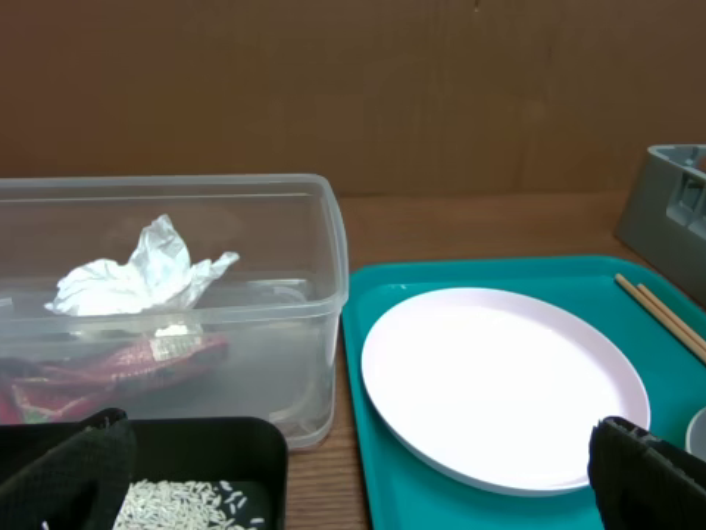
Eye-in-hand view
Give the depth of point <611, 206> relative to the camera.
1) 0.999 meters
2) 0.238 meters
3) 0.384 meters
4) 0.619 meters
4
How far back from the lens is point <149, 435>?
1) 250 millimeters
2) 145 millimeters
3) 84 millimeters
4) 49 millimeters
1
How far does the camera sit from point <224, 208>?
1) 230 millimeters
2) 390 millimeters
2
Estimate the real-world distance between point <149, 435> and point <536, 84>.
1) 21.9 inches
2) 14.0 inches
1
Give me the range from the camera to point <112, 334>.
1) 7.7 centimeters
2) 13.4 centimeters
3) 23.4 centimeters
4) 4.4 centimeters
3
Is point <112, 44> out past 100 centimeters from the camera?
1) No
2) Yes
1
